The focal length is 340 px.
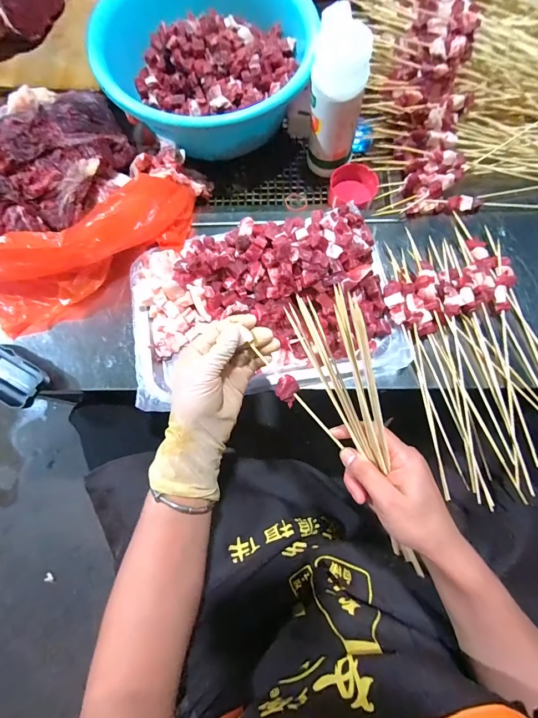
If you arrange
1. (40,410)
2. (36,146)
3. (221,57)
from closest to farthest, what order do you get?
(36,146)
(221,57)
(40,410)

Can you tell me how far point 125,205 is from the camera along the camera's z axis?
38.9cm

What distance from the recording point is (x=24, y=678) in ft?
2.694

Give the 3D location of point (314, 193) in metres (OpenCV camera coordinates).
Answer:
(0.066, -0.242, 0.497)

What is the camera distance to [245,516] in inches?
17.97

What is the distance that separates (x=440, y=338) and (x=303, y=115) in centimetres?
36.9

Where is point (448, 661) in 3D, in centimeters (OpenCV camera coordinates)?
(17.2, 28.9, 32.5)

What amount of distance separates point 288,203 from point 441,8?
0.268m

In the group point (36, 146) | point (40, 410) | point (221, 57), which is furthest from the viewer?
point (40, 410)

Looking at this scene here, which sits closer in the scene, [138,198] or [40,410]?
[138,198]

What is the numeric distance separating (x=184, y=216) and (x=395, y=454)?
1.277 feet

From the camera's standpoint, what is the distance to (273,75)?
46.8 centimetres

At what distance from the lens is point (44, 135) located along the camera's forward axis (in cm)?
38.4

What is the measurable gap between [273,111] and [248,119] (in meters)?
0.035

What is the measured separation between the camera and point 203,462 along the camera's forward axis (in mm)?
305

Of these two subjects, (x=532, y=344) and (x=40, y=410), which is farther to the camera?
(x=40, y=410)

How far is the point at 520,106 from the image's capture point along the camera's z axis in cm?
46.0

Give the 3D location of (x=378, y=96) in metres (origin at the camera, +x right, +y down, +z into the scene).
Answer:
(0.142, -0.340, 0.441)

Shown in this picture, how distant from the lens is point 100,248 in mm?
399

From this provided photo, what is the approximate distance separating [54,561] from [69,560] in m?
0.037

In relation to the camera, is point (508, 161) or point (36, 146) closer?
point (36, 146)

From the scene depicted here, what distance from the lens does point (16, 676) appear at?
821mm

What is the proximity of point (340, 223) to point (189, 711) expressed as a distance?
531 mm
